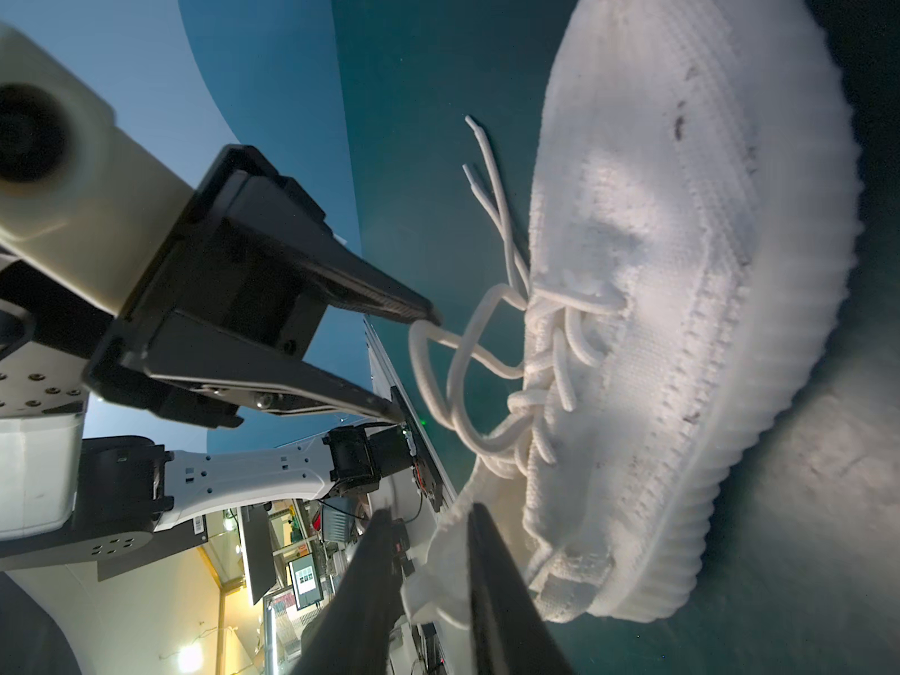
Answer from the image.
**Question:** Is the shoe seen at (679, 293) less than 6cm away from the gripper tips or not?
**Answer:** No.

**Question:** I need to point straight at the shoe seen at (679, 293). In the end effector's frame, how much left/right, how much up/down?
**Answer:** 7.2cm to the right, then 4.3cm up.

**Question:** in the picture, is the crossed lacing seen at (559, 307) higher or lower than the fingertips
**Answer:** Higher.

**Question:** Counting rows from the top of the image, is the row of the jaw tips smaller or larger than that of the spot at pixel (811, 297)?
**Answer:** Larger.

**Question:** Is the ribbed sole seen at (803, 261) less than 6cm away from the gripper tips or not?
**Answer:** No.

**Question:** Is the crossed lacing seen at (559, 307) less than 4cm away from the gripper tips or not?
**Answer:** No.

